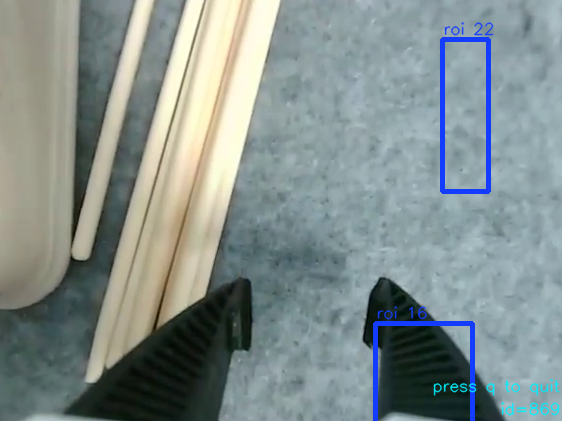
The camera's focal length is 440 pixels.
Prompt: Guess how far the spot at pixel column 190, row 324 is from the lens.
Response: ~10.0 cm

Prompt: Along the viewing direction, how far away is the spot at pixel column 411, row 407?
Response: ~7.9 cm

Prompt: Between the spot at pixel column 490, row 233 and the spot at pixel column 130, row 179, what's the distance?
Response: ~11.6 cm

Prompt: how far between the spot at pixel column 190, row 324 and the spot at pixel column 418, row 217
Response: ~8.0 cm

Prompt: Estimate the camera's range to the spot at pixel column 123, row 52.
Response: ~14.4 cm

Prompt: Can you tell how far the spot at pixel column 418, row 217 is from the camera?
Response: ~14.1 cm

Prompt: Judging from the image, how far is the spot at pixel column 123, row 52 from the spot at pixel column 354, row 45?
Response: ~7.5 cm

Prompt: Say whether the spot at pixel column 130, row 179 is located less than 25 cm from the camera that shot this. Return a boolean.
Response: True

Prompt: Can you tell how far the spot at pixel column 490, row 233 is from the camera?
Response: ~14.1 cm

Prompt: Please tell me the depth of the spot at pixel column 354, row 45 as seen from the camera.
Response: ~14.6 cm

